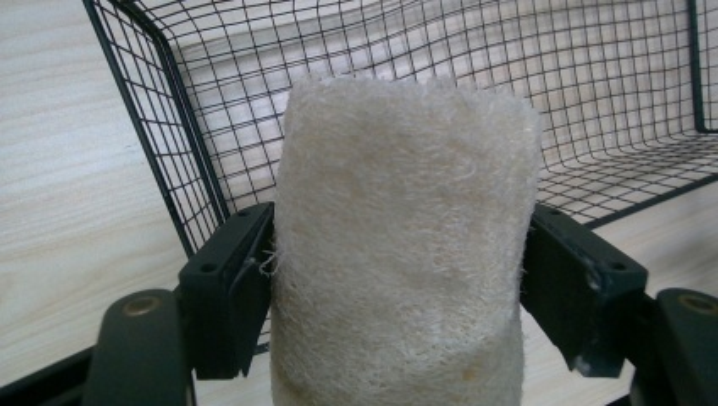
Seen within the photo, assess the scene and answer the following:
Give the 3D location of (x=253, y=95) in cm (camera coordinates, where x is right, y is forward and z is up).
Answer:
(-6.0, 20.8, 6.1)

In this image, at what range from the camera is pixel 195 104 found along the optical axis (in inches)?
7.91

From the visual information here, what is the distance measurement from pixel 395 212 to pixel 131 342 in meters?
0.049

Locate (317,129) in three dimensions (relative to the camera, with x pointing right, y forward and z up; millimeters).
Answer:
(-8, 72, 14)

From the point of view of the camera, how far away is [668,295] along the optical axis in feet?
0.212

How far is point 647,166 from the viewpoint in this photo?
0.930 feet

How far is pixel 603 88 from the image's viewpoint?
265 millimetres

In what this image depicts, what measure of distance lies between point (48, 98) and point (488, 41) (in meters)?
0.253

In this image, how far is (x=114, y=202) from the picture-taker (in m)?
0.198

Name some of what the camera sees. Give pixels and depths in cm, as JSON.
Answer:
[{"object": "brass-coloured rivet", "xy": [139, 305], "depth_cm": 6.4}]

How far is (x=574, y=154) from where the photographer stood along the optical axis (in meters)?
0.266

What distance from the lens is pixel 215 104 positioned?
203mm

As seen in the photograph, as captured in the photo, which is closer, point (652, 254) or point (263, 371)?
point (263, 371)

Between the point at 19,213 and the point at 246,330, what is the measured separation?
192 mm

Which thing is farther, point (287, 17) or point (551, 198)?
point (551, 198)

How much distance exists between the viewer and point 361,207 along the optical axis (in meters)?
0.072

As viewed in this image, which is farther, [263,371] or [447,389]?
[263,371]

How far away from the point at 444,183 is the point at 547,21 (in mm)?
241
